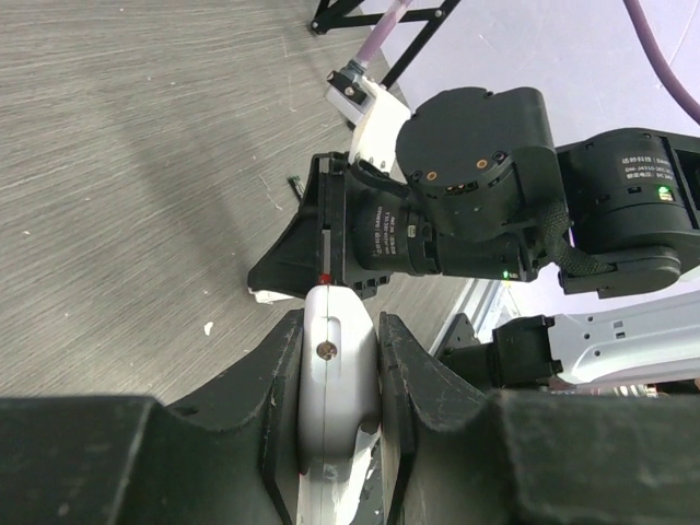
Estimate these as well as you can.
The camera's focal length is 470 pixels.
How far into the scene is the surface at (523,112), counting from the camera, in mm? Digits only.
203

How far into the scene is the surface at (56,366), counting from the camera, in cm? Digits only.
26.6

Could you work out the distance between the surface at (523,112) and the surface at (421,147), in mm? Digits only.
45

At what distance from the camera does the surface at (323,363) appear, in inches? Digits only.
4.5

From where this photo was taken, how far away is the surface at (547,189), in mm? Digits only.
221

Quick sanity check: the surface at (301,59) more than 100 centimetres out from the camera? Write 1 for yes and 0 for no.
0

